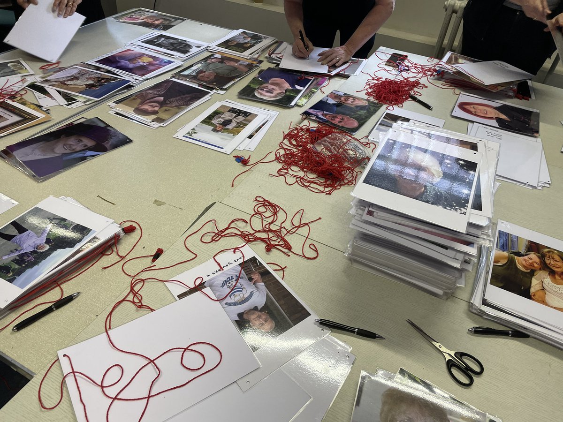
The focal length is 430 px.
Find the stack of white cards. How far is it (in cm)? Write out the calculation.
Pixel: (424, 207)
Opposite edges: (400, 282), (446, 131)
Apparent size = sqrt((446 - 400)^2 + (282 - 131)^2) = 158 px
Actual size ≈ 30.8 cm
Depth = focal length * actual size / apparent size = 430 * 30.8 / 158 = 83.8 cm
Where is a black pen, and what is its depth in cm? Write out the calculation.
Pixel: (349, 329)
Opposite edges: (315, 320), (384, 338)
Apparent size = sqrt((384 - 315)^2 + (338 - 320)^2) = 71 px
Actual size ≈ 13.2 cm
Depth = focal length * actual size / apparent size = 430 * 13.2 / 71 = 79.9 cm
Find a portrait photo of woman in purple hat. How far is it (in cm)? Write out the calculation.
Pixel: (67, 146)
Opposite edges: (16, 158), (123, 134)
Apparent size = sqrt((123 - 16)^2 + (158 - 134)^2) = 110 px
Actual size ≈ 29.5 cm
Depth = focal length * actual size / apparent size = 430 * 29.5 / 110 = 115.3 cm
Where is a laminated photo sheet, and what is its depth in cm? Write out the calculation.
Pixel: (250, 298)
Opposite edges: (206, 261), (300, 351)
Apparent size = sqrt((300 - 206)^2 + (351 - 261)^2) = 130 px
Actual size ≈ 24.5 cm
Depth = focal length * actual size / apparent size = 430 * 24.5 / 130 = 81.0 cm
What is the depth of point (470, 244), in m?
0.802
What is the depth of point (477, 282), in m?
0.891
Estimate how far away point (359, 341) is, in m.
0.788
